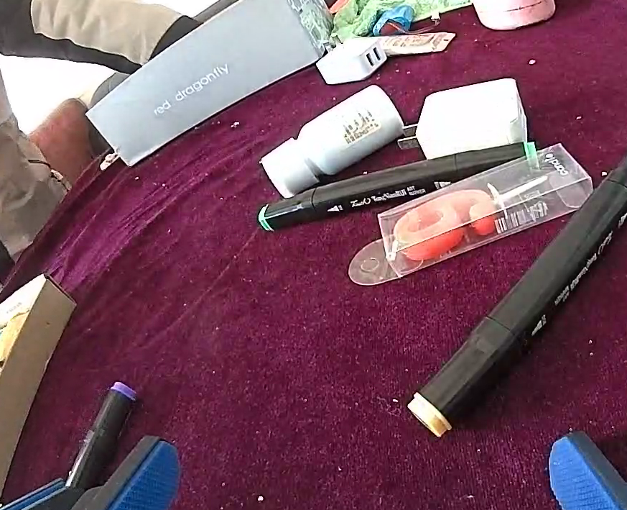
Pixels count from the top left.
In terms of distance to the camera, between the white charger @ (477, 117) and the white bottle @ (334, 139) the larger belongs to the white bottle.
Judging by eye, the green-capped marker @ (391, 189) is 8 inches from the camera.
The actual distance between the white bottle @ (334, 139) and the green-capped marker @ (391, 189) is close to 2 inches.
